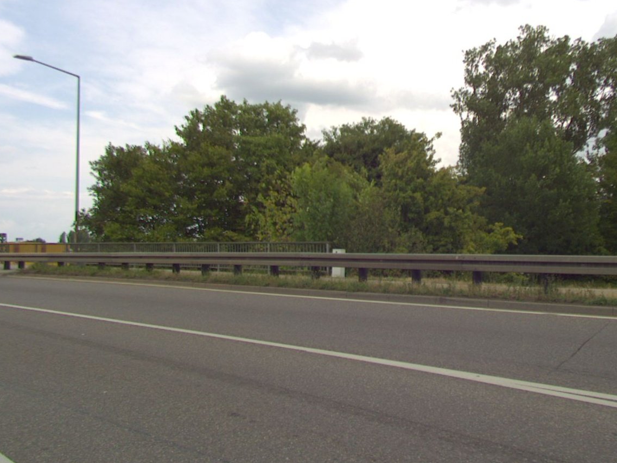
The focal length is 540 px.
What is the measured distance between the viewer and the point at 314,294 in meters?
10.3

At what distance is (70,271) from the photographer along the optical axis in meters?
17.9

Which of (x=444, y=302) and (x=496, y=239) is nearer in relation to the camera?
(x=444, y=302)

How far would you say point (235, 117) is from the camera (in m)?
30.1

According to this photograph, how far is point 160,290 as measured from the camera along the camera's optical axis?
11728mm

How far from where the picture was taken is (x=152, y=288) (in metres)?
12.1

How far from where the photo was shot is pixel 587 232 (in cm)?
3640

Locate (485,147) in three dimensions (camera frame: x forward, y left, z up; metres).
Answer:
(39.70, -13.39, 6.17)

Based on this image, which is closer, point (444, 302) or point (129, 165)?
point (444, 302)

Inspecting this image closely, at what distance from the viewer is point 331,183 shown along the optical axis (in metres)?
17.1

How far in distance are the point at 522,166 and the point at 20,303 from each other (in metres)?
35.4

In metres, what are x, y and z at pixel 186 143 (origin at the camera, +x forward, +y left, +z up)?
(28.40, 6.09, 4.36)

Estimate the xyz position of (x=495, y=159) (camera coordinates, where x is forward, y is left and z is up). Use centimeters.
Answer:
(3992, -1428, 536)

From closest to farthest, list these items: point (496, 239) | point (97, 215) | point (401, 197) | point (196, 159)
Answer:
point (401, 197) → point (496, 239) → point (196, 159) → point (97, 215)

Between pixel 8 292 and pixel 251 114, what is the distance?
19388 millimetres

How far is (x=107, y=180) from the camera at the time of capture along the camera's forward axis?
26301 millimetres

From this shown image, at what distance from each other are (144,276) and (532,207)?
29.4m

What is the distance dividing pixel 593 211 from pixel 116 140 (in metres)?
31.8

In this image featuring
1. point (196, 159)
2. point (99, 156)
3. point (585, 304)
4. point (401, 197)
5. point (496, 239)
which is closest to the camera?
point (585, 304)

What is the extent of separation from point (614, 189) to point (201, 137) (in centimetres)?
3545

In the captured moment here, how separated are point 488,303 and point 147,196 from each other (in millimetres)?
20185

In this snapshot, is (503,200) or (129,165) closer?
(129,165)

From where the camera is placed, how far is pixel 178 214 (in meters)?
25.1
